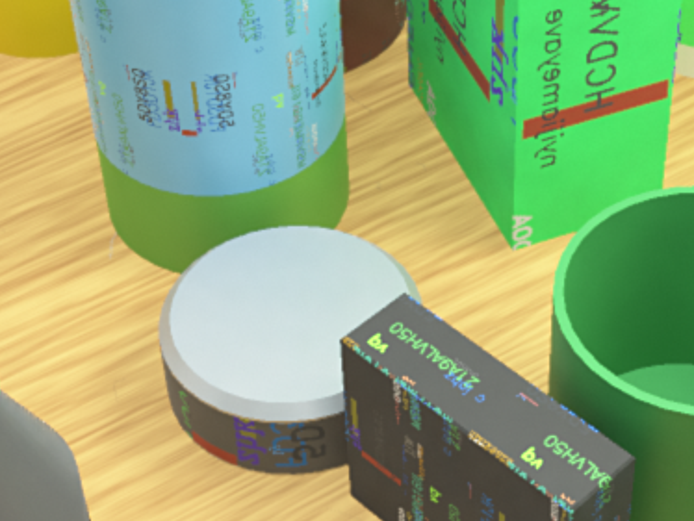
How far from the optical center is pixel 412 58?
0.740 m

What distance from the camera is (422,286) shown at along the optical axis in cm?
68.0

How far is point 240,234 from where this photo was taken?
26.48 inches

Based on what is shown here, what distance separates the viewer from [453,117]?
711 millimetres

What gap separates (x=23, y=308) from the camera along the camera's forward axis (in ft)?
2.235

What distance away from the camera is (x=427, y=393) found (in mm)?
548

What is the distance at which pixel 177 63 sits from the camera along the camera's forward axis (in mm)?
619

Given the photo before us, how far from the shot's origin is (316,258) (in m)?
0.643

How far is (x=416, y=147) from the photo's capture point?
73.1 centimetres
